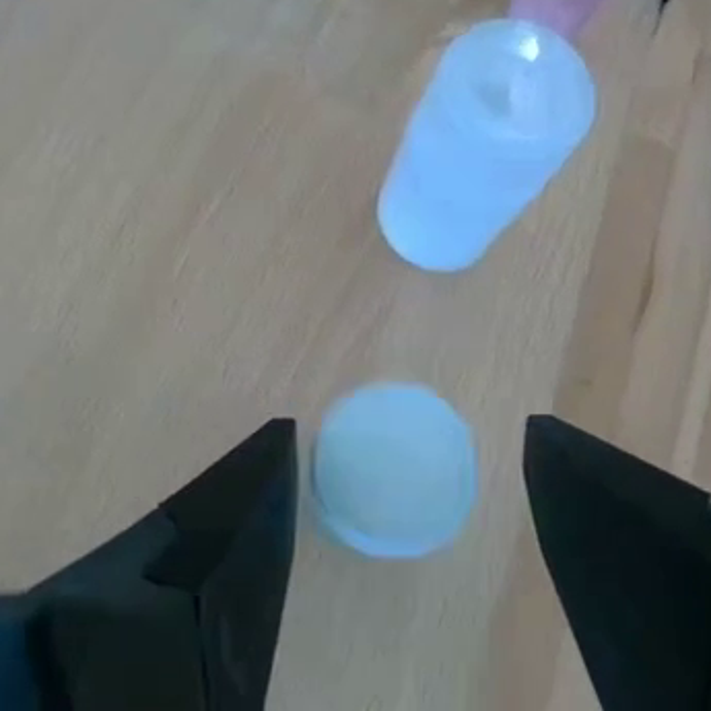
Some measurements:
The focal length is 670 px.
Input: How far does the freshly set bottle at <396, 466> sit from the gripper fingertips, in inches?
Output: I'd put it at 0.3 inches.
